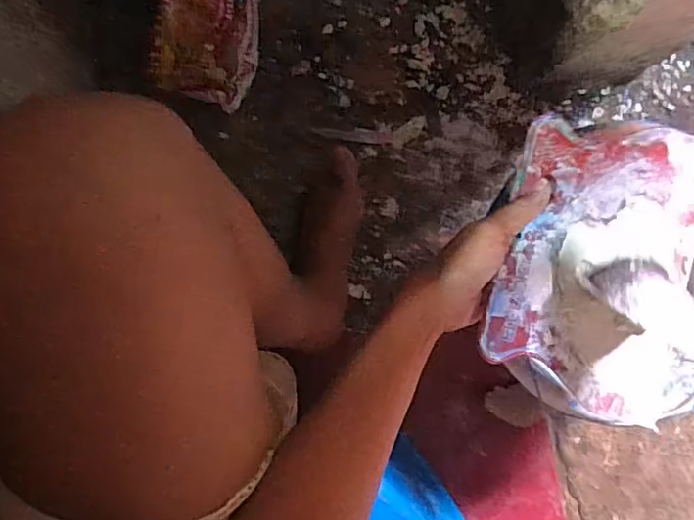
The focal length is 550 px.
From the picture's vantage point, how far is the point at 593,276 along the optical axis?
0.376m

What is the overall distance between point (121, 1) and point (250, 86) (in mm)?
151

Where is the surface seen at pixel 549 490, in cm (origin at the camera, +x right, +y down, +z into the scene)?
(23.2, 26.4, 64.7)

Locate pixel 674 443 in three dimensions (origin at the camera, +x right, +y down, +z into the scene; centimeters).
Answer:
(37.3, 20.9, 64.6)

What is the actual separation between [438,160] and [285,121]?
17.9 cm

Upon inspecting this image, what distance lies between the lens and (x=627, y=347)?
40.2cm

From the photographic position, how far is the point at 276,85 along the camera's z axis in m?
0.618

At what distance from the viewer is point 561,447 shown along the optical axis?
642mm

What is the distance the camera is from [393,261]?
0.627 m

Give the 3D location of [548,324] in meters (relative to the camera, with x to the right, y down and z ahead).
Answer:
(0.142, 0.045, 0.395)

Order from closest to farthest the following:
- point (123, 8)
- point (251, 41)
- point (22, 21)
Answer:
point (22, 21), point (123, 8), point (251, 41)

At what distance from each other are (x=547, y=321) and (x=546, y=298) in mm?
16

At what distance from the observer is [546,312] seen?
1.295 ft

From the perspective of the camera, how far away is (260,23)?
60.5 cm

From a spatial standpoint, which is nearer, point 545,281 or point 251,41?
point 545,281

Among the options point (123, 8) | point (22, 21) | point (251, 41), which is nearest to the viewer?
point (22, 21)

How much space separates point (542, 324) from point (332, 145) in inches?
13.06

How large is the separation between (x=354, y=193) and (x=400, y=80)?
14.0cm

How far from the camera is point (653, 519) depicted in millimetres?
653

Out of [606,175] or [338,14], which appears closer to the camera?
[606,175]

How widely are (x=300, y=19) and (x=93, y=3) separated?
0.223m

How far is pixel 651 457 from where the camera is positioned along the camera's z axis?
0.645 meters
